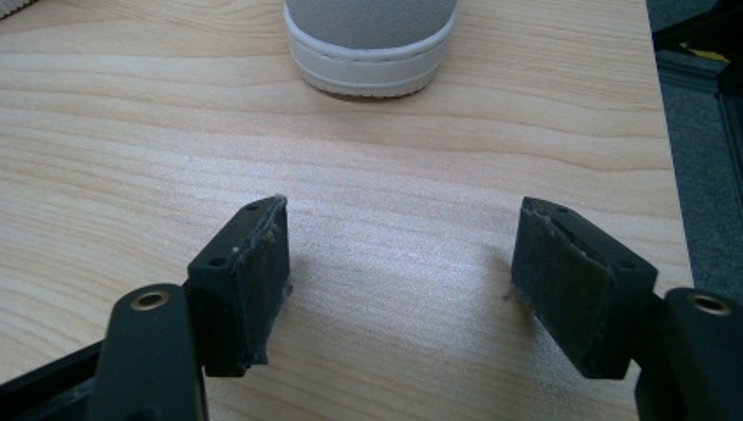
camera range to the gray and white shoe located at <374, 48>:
4.6 in.
